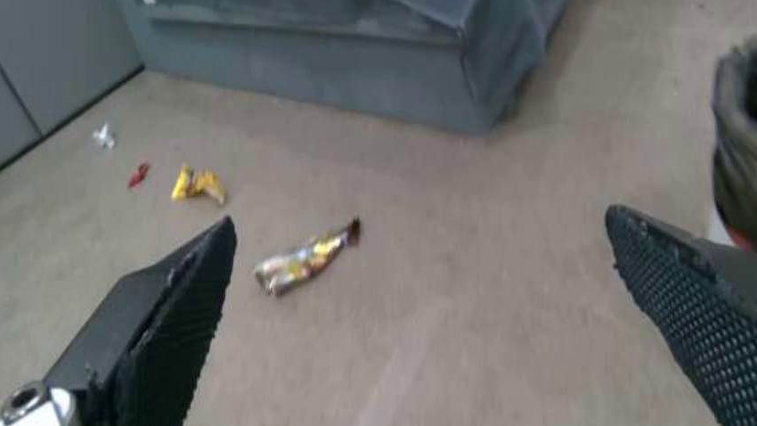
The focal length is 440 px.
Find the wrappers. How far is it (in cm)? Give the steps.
Location: (305, 256)
Edge pixels: (259, 283), (360, 233)
Size in pixels = sqrt((360 - 259)^2 + (283 - 233)^2) = 113 px
Actual size ≈ 19.9 cm
Distance from the camera = focal length * actual size / size in pixels = 440 * 19.9 / 113 = 77.5 cm
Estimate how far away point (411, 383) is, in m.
0.632
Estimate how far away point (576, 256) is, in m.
0.707
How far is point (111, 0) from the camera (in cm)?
160.0
